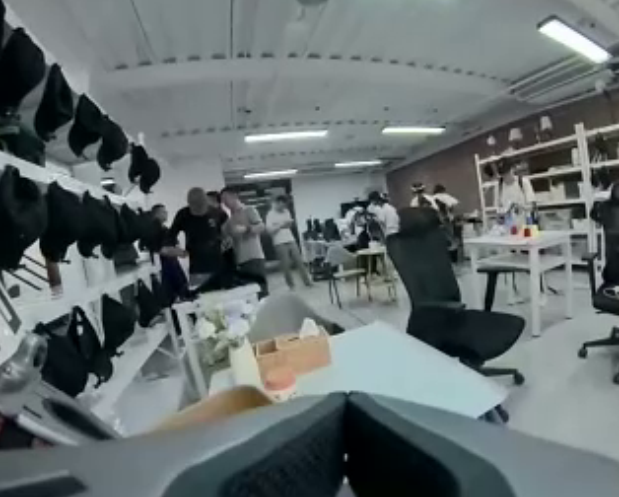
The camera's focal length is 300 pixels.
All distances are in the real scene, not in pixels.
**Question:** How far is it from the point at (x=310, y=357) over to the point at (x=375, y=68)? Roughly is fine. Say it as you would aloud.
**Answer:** eleven feet

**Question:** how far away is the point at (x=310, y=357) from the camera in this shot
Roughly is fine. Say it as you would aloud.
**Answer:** three feet

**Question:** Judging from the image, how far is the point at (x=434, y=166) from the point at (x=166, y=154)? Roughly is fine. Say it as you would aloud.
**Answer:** sixteen feet

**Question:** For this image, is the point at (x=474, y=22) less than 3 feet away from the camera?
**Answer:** nope

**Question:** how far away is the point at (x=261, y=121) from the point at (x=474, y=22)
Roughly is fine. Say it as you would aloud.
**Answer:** eleven feet

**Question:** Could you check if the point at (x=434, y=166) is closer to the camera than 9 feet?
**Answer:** nope

